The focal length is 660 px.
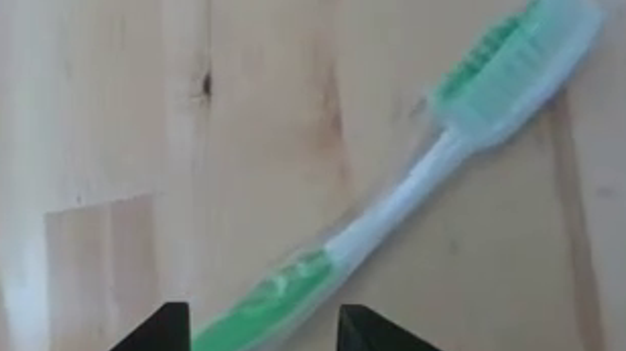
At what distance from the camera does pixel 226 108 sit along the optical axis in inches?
6.29

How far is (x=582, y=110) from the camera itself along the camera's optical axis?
13.0cm

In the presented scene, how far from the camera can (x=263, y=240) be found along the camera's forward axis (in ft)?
0.493

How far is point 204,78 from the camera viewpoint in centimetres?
16.4

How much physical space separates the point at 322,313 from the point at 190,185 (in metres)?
0.046

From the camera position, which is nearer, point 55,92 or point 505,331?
point 505,331

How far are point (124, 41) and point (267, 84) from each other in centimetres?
4.7

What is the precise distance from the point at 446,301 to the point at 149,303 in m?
0.072

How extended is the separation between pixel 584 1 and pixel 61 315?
0.141 m

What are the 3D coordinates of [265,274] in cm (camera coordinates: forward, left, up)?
(14.9, 1.1, -2.3)

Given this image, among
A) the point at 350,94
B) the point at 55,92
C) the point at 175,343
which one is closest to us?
the point at 175,343

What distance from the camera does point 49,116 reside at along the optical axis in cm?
18.3

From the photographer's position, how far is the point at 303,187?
0.149 metres

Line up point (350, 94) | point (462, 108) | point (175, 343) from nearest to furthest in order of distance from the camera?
point (175, 343)
point (462, 108)
point (350, 94)

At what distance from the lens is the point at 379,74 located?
14.6 centimetres

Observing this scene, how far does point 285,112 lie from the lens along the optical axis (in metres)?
0.153

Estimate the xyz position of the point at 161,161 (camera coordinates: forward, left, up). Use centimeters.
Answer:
(16.5, 3.9, 0.4)

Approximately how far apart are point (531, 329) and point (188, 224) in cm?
7.9

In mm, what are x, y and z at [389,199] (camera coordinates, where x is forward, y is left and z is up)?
(140, -15, -5)

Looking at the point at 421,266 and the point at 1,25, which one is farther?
the point at 1,25

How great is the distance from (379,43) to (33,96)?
10.4 cm

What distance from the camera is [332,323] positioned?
14.1cm

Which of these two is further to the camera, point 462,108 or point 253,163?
point 253,163
